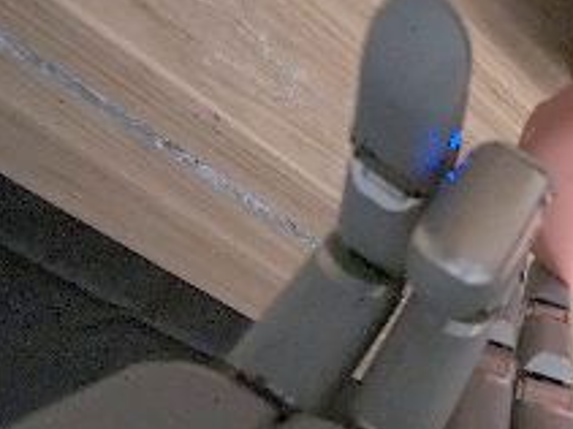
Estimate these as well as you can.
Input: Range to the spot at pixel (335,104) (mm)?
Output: 307 millimeters.
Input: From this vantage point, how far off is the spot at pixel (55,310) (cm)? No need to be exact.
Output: 64 centimeters.
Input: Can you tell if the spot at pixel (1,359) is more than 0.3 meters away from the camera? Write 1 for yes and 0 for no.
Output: 1
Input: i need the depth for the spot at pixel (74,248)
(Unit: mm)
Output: 667 millimeters.
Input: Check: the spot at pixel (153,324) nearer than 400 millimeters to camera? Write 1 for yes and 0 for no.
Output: 0
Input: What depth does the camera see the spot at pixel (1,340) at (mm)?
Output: 626 millimeters.
